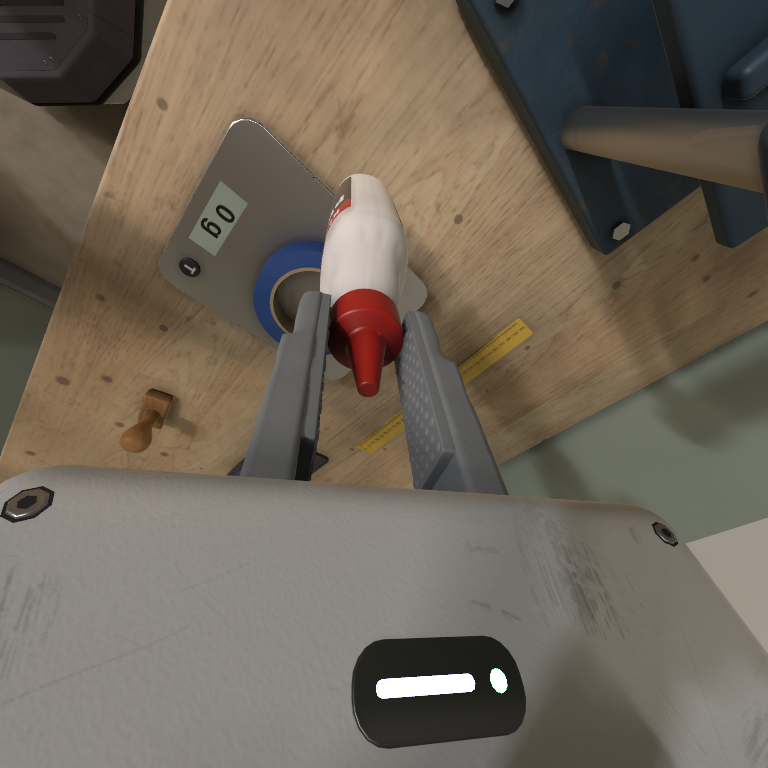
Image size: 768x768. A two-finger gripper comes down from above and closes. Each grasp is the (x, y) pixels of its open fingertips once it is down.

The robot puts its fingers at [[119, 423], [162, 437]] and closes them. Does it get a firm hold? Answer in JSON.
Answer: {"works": true}

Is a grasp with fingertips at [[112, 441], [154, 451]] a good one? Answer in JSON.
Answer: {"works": false, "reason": "misses"}

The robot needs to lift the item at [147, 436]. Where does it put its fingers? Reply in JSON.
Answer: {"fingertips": [[117, 423], [165, 437]]}

